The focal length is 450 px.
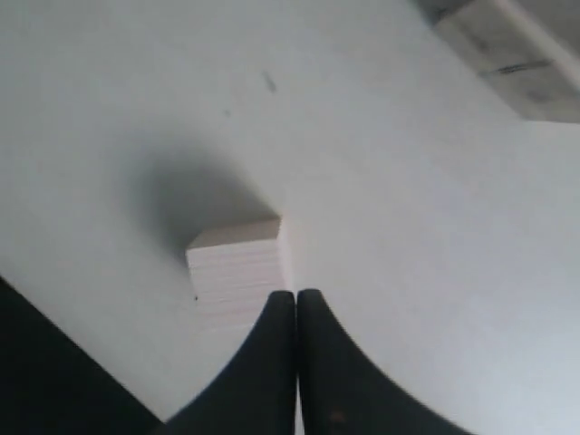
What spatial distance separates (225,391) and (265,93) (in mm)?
217

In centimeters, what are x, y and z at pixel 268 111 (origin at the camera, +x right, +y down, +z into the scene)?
(-1.2, -5.4, 27.0)

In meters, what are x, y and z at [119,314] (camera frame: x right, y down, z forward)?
(-0.111, 0.074, 0.294)

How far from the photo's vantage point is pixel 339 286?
11.39 inches

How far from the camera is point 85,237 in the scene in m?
0.285

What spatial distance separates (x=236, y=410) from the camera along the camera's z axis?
67mm

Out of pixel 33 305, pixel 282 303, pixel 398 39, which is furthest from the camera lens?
pixel 33 305

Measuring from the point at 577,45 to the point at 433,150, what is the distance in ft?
0.334

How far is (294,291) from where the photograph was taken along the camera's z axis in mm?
290

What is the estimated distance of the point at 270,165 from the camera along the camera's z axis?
10.85 inches

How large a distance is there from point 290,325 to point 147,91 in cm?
21.2

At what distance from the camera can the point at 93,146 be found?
0.274m

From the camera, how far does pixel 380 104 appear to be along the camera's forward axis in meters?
0.269

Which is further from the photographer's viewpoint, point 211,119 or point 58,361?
point 58,361

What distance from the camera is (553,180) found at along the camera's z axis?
0.276m

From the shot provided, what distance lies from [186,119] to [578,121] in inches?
8.20

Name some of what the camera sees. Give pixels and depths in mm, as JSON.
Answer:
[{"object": "seamed cube", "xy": [507, 54], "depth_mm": 212}, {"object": "loose cube", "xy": [237, 273], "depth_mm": 235}]

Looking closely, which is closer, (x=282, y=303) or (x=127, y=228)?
(x=282, y=303)
